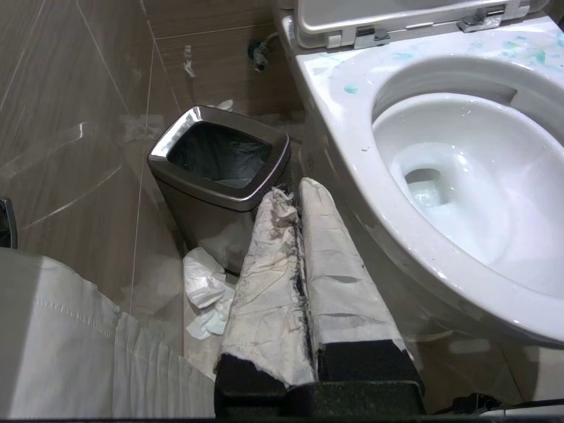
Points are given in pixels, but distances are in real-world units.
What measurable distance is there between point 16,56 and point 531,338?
22.65 inches

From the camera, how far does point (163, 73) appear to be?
39.77 inches

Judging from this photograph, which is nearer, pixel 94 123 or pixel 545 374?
pixel 94 123

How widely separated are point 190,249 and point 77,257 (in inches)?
19.96

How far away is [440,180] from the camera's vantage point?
29.17 inches

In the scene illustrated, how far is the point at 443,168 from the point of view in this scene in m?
0.73

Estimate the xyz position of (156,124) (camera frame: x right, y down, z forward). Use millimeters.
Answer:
(-288, -200, 868)

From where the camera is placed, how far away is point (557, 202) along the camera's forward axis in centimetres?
57.9

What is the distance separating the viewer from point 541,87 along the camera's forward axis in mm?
595

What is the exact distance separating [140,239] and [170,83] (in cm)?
59.0

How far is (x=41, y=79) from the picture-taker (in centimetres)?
40.1

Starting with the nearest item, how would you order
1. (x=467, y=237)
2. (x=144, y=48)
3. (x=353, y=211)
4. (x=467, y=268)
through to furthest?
(x=467, y=268)
(x=353, y=211)
(x=467, y=237)
(x=144, y=48)

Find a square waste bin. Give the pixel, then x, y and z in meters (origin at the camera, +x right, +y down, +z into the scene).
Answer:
(219, 171), at (-0.137, -0.087, 0.831)

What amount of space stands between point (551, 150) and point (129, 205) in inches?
26.11

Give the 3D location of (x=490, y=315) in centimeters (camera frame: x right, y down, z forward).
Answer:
(20.7, 10.4, 39.3)

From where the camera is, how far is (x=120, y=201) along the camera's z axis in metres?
0.59

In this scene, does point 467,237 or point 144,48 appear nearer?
point 467,237

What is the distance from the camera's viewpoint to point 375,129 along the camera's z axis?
1.977ft
